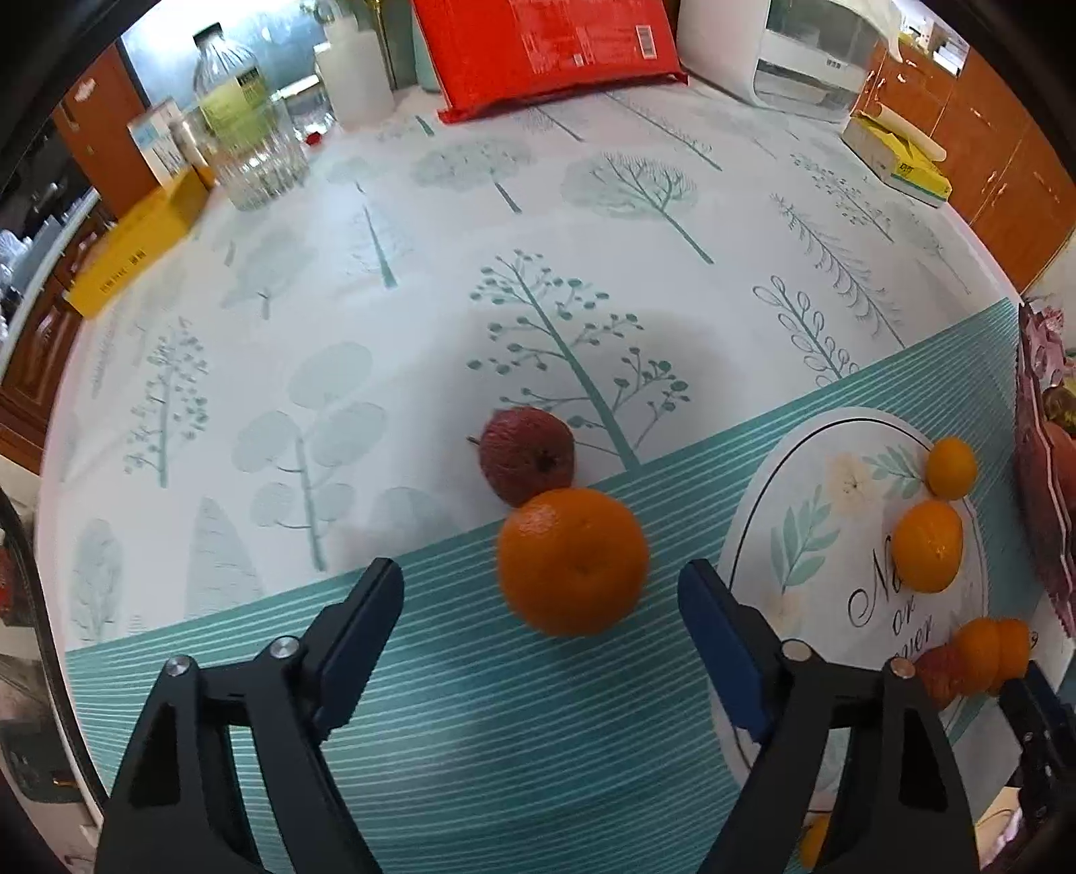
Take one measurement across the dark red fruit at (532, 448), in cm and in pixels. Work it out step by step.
Real size ≈ 3.1 cm
Opposite edges: (481, 469), (571, 434)
Size in pixels = √((571 − 481)² + (469 − 434)²) = 97 px
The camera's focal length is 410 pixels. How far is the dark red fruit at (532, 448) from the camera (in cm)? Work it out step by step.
Depth = focal length × real size ÷ size in pixels = 410 × 3.1 ÷ 97 = 13.1 cm
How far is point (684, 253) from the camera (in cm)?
19.3
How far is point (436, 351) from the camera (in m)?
0.173
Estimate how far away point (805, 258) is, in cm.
19.6
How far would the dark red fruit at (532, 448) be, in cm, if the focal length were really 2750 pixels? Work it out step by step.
Depth = focal length × real size ÷ size in pixels = 2750 × 3.1 ÷ 97 = 87.9 cm
